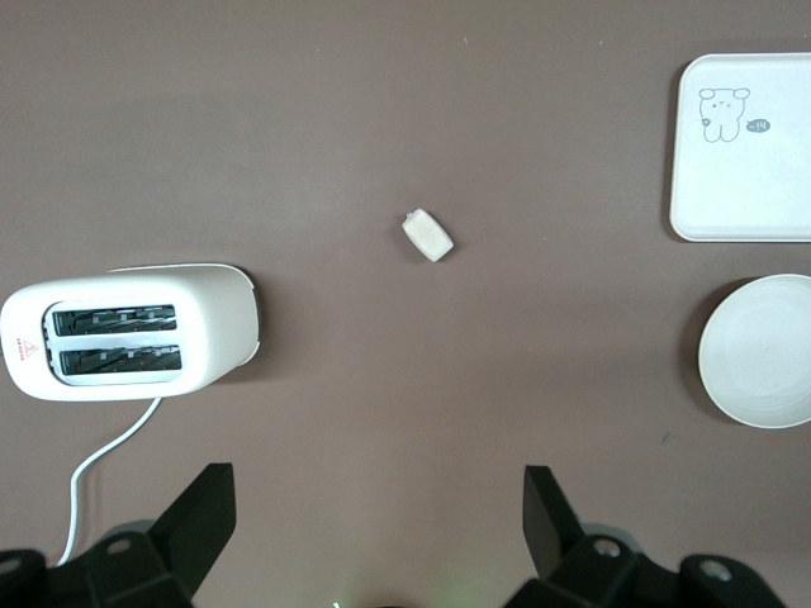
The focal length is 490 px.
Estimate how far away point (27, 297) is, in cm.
49.5
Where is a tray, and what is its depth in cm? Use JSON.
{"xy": [741, 157], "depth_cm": 59.6}
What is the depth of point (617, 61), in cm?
59.1
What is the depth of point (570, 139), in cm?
60.5
